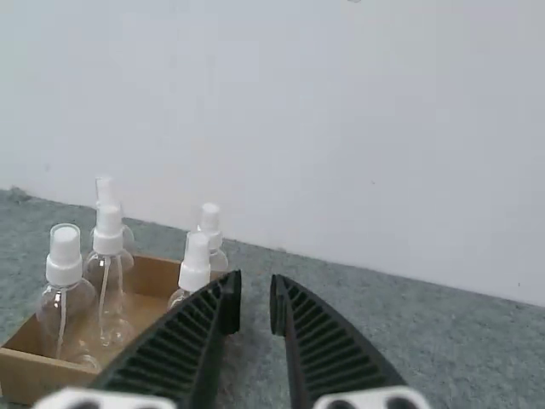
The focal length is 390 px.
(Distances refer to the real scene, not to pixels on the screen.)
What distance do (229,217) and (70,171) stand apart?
25.3 centimetres

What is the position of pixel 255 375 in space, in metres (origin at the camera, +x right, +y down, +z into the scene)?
(-0.012, 0.151, 0.338)

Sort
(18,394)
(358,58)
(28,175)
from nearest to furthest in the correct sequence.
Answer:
(18,394), (358,58), (28,175)

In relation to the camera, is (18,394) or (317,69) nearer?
(18,394)

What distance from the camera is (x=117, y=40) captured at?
1.574ft

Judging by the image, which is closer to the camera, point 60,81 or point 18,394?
point 18,394

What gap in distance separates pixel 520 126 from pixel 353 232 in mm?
223

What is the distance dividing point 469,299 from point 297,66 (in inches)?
13.53

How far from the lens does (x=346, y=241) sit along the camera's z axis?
20.74 inches

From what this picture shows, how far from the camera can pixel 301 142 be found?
0.485 meters

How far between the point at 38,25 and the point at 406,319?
1.863 feet

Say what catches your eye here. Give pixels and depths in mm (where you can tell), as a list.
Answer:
- box [33,363]: 284 mm
- capped bottles [64,299]
- white wall [341,102]: 446 mm

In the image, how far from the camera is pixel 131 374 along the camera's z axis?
3.25 inches

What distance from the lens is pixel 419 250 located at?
0.505 m

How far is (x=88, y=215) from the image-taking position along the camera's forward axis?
0.556 meters

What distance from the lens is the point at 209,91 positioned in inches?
18.98

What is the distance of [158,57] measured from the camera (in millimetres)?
476

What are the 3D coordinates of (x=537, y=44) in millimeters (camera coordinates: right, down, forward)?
(259, -152, 371)
